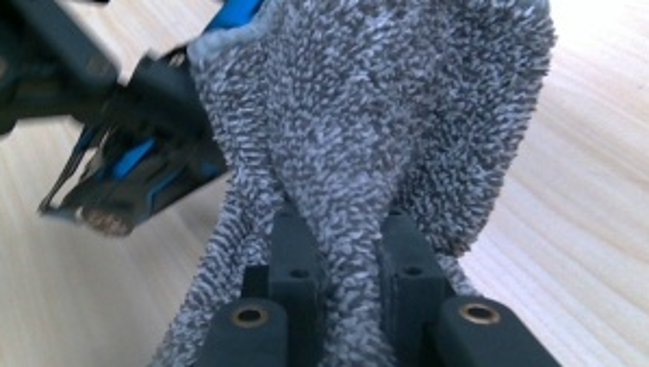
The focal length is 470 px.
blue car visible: N
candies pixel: no candies in this image
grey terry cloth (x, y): (380, 105)
